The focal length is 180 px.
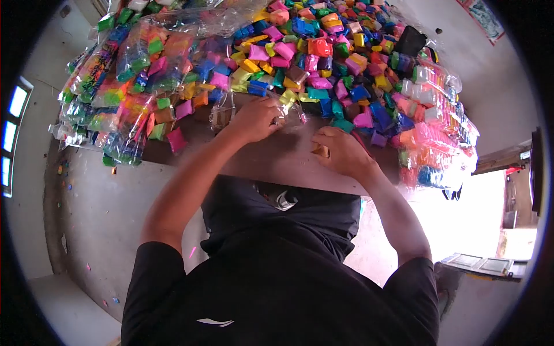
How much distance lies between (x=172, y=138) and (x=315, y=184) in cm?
42.7

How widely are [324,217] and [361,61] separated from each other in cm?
49.9

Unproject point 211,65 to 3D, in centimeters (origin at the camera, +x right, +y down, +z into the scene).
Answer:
(-19.0, -32.8, 44.8)

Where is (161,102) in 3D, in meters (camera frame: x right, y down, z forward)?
(-0.331, -0.205, 0.419)

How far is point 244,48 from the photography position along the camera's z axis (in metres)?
0.439

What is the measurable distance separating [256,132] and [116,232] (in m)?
1.505

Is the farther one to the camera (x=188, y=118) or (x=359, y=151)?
(x=188, y=118)

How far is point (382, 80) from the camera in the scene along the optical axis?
0.438 m

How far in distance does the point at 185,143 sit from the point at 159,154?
0.093 metres

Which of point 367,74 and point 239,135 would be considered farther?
point 367,74

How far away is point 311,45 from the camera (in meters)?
0.409

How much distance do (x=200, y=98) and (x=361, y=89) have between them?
1.583 feet

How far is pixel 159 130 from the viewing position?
17.63 inches

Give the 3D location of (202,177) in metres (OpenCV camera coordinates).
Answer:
(-0.143, 0.010, 0.342)

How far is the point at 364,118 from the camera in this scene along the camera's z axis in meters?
0.472

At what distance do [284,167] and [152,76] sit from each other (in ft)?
1.593

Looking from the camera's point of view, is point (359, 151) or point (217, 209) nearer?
point (359, 151)

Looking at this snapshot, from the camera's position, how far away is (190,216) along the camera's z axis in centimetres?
31.1

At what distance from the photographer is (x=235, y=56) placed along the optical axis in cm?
44.9

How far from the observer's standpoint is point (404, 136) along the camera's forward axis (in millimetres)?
420

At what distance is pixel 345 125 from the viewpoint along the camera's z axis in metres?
0.481
